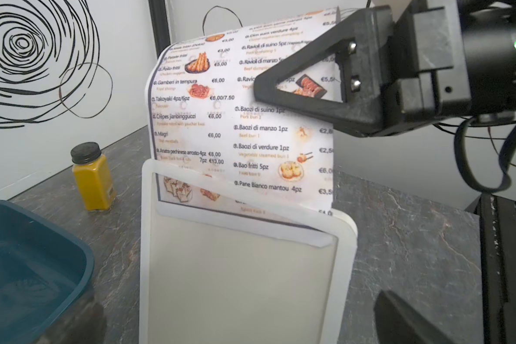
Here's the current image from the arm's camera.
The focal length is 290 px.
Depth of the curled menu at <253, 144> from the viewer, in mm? 195 mm.
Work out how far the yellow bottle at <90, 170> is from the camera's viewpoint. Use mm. It's roughly 460 mm from the lens.
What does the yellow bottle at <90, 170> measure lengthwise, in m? Around 0.111 m, longest side.
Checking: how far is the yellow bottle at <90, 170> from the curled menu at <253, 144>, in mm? Looks like 362 mm.
